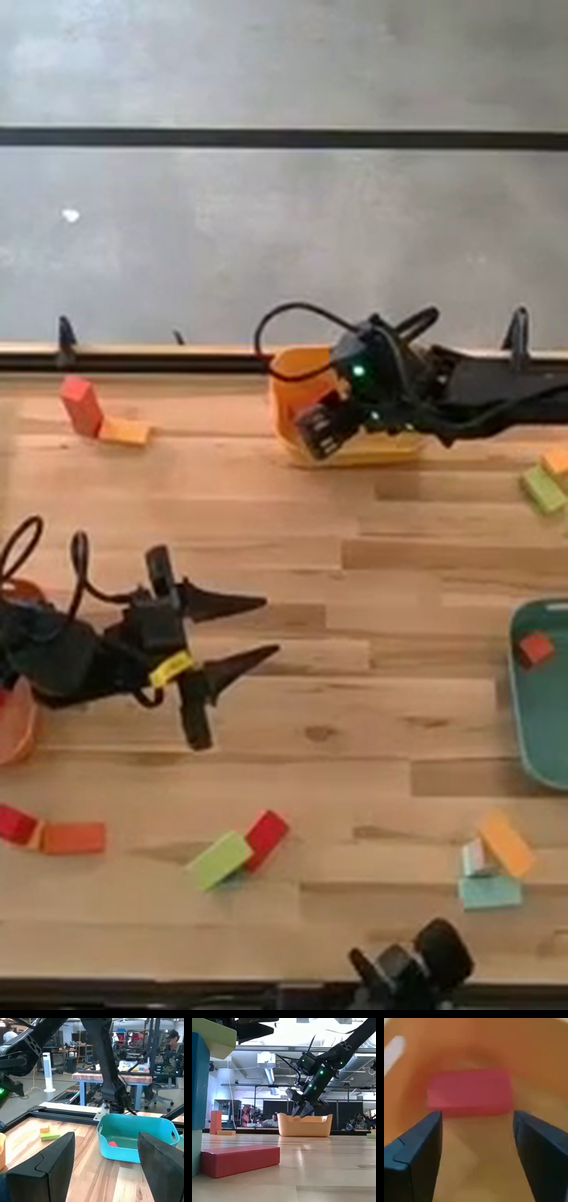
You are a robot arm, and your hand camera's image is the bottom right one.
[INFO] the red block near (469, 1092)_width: 3 centimetres
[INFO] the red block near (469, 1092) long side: 6 centimetres
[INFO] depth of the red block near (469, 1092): 16 centimetres
